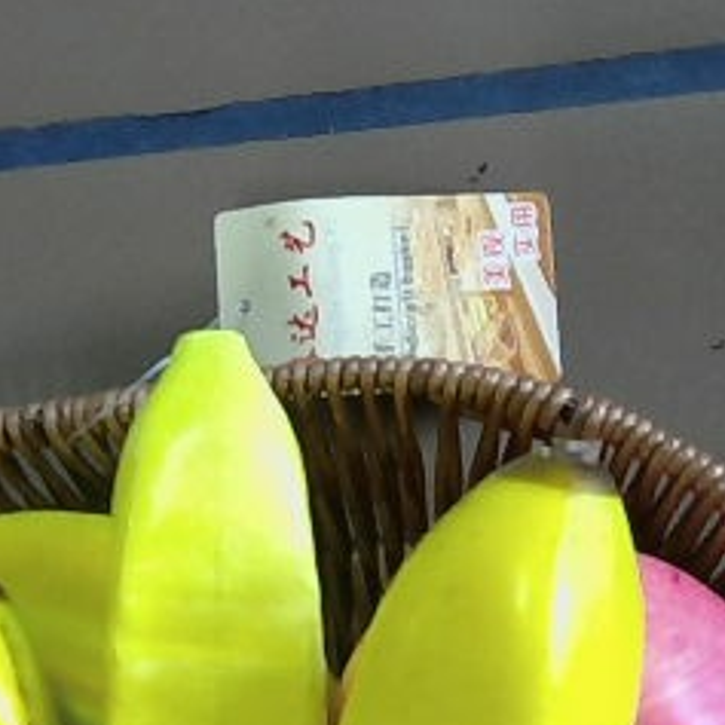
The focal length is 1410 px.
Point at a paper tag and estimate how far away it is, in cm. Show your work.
Location: (344, 273)
Edge pixels: (218, 286), (555, 286)
Span in the image = 555 - 218 = 337 px
Real span ≈ 7.2 cm
Depth = focal length * real span / span in the image = 1410 * 7.2 / 337 = 30.1 cm
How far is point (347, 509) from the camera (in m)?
0.292
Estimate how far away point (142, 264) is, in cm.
32.8
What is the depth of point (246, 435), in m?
0.230
